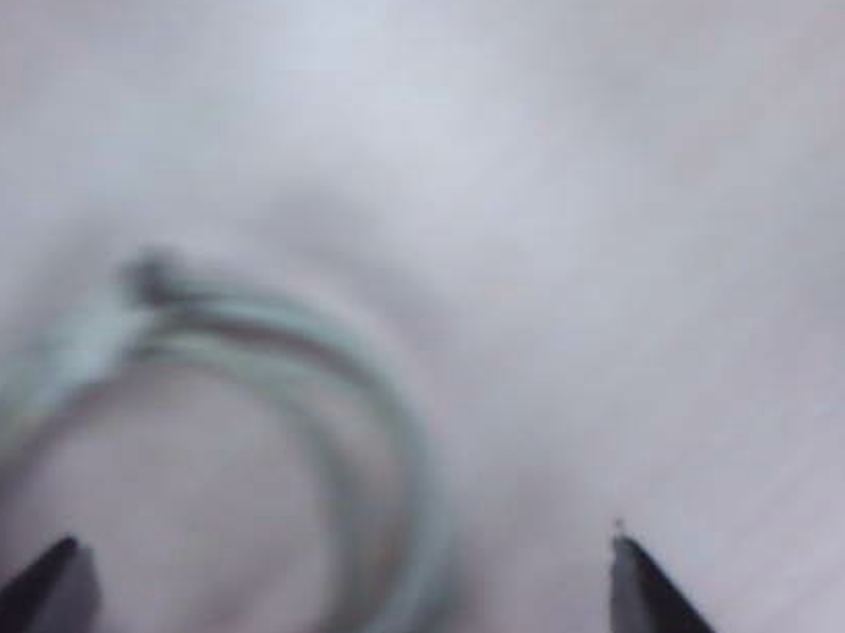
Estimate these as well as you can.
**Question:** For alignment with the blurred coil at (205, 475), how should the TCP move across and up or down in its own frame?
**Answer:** left 2.7 centimetres, down 2.9 centimetres

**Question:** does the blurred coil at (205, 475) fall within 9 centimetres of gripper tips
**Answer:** yes

